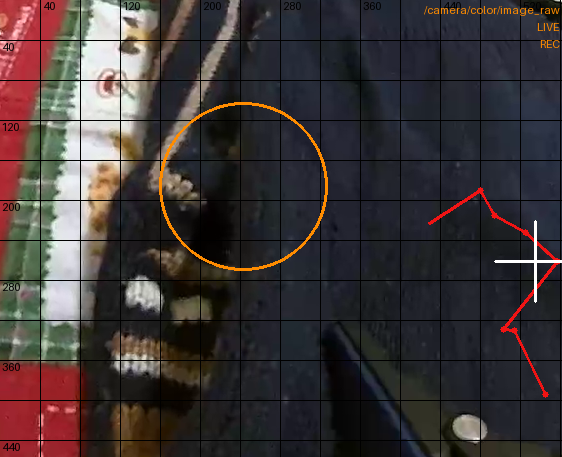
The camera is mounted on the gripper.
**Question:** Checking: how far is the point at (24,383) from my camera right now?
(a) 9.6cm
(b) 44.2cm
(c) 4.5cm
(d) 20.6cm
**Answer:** (a)

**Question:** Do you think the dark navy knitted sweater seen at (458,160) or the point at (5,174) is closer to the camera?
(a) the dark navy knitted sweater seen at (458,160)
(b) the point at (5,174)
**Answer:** (b)

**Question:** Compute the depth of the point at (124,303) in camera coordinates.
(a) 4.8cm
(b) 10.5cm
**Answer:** (b)

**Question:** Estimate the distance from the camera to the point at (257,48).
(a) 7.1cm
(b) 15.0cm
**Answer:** (b)

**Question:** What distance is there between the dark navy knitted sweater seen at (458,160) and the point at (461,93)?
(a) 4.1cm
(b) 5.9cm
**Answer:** (a)

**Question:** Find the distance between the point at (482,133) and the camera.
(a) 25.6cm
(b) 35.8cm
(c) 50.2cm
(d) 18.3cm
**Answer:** (d)

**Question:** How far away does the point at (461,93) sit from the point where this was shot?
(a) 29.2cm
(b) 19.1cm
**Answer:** (b)

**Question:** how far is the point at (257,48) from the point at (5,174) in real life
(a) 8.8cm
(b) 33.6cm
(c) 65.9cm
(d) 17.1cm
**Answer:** (a)

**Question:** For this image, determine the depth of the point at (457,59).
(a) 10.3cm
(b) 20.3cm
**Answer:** (b)

